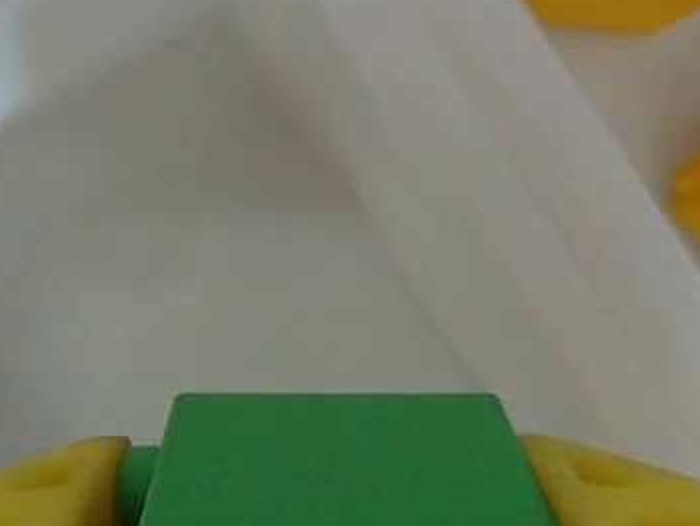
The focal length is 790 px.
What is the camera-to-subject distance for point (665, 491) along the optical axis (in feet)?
0.256

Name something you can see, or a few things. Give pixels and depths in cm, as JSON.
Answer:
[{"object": "containers", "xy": [487, 101], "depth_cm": 9.3}]

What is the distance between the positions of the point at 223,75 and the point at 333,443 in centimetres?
10.5

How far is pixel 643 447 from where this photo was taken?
97 mm

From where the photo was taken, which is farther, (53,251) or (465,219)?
(53,251)

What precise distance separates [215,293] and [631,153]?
0.312 feet

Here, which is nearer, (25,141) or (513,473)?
(513,473)

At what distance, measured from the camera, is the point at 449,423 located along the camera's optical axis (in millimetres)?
82

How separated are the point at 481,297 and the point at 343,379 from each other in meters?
0.034

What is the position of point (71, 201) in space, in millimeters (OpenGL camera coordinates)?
(-59, 13, -162)

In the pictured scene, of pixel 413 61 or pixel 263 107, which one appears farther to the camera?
pixel 263 107

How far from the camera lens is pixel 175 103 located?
6.39 inches

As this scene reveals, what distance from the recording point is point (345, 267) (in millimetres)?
168

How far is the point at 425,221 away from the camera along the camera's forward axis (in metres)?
0.167

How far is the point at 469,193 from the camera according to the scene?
94mm

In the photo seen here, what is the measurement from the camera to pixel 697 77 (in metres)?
0.174

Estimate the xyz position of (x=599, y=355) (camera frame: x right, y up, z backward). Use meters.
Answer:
(0.029, -0.011, -0.096)

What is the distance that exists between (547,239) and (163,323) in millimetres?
96
